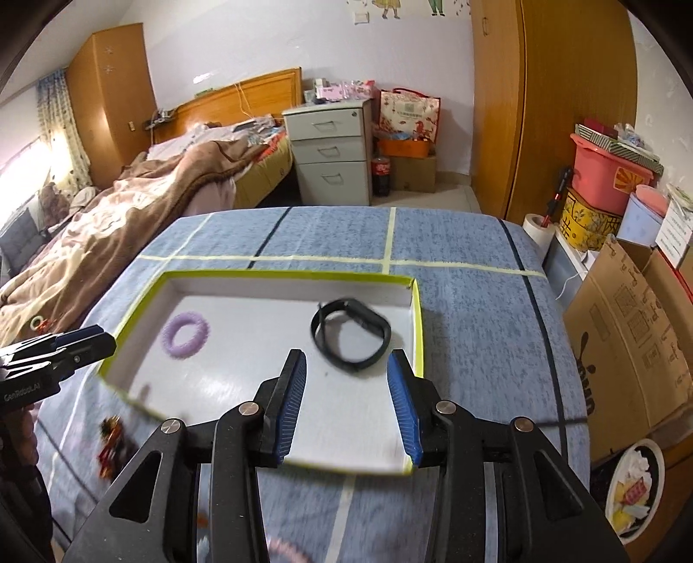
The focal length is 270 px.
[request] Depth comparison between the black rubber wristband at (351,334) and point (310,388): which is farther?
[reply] the black rubber wristband at (351,334)
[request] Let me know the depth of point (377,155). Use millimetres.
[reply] Somewhere near 1359 mm.
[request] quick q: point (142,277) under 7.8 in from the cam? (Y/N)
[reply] N
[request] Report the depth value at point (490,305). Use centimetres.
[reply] 22.1 cm or so.
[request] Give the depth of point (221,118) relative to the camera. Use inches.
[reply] Maybe 57.3 in.
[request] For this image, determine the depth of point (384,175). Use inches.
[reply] It's 54.6 in away.
